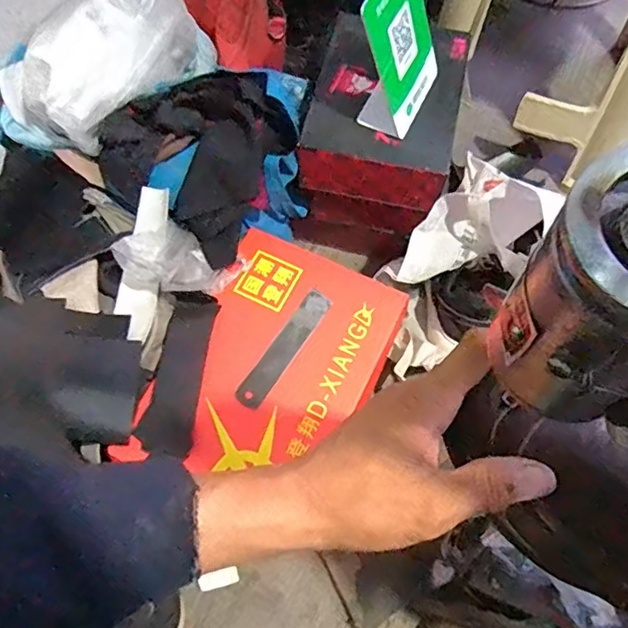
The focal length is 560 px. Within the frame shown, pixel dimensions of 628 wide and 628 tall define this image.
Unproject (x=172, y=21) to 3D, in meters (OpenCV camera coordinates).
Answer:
(-0.177, -0.366, 0.693)

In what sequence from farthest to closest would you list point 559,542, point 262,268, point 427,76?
1. point 262,268
2. point 427,76
3. point 559,542

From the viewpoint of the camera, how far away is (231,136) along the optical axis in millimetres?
658

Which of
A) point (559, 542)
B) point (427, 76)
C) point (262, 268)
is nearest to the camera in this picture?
point (559, 542)

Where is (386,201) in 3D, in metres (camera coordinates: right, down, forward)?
(0.088, -0.137, 0.682)

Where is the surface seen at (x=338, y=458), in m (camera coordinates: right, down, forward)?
(0.012, 0.073, 0.285)

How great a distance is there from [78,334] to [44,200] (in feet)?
0.633

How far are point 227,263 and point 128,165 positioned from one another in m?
0.165

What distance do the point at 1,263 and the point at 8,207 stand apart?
2.80 inches

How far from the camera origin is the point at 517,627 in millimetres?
587

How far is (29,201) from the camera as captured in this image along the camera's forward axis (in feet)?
2.302

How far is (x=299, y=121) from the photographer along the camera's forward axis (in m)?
0.644

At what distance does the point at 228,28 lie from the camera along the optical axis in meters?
0.845

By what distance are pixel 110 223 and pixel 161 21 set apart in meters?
0.256

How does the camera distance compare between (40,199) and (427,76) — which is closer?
(427,76)

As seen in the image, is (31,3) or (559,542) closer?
(559,542)

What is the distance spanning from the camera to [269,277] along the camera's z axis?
0.683 m

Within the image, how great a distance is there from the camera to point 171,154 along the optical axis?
2.175ft

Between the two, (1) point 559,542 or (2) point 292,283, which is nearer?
(1) point 559,542

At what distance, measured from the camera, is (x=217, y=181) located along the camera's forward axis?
25.93 inches

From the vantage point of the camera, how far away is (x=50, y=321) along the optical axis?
645mm

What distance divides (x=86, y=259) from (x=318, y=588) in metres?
0.478

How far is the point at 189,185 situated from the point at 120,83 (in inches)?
6.03
